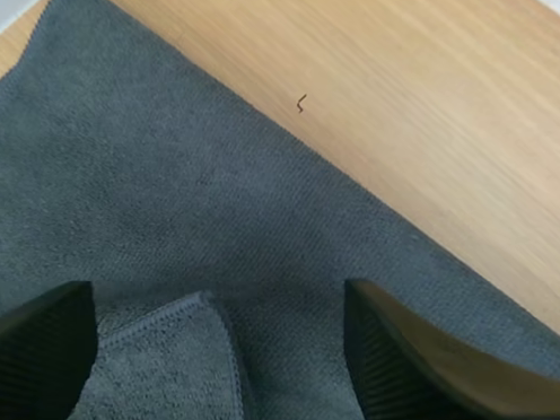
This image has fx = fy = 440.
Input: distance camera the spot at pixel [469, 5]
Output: Roughly 8.7 inches.
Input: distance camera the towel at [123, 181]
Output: Roughly 8.2 inches.
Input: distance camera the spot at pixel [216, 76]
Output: Roughly 8.6 inches.
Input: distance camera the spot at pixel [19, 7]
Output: Roughly 9.0 inches.
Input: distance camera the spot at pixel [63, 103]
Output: Roughly 8.4 inches.
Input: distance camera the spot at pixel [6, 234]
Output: Roughly 8.1 inches.
